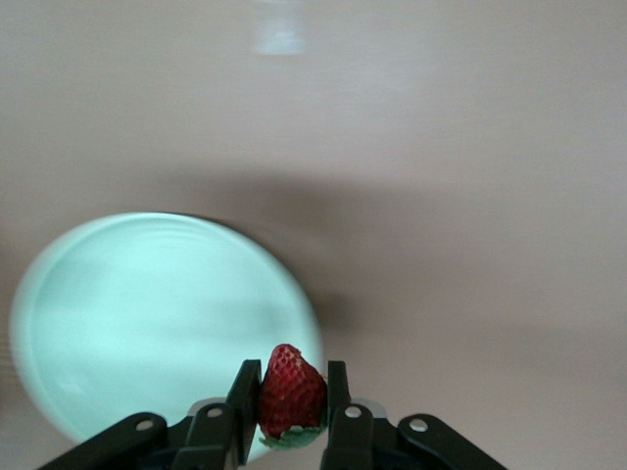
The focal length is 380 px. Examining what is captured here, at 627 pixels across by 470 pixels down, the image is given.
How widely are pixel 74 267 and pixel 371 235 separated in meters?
0.200

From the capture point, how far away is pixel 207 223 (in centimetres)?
23.2

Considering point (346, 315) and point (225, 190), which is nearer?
point (225, 190)

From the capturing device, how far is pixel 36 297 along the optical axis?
0.248 meters

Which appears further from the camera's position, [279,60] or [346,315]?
[346,315]

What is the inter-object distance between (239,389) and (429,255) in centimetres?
17.0

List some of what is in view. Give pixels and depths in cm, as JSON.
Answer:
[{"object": "pale green plate", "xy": [146, 317], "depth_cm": 27.1}, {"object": "red strawberry", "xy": [291, 396], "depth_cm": 13.9}]

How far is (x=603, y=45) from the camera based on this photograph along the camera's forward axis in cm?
22.6

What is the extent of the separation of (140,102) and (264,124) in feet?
0.257

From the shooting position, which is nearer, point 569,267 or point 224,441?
point 224,441

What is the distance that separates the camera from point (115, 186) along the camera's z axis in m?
0.250

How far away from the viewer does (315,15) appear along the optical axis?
8.76 inches

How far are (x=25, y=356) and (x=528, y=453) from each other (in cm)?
38.4

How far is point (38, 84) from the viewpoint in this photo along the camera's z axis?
233 mm

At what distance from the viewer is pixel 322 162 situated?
0.805 ft

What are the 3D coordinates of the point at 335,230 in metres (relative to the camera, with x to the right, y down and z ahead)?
(0.013, -0.006, 0.257)

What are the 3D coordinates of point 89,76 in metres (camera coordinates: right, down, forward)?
(-0.140, -0.100, 0.232)

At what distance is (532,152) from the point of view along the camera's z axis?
0.243 metres
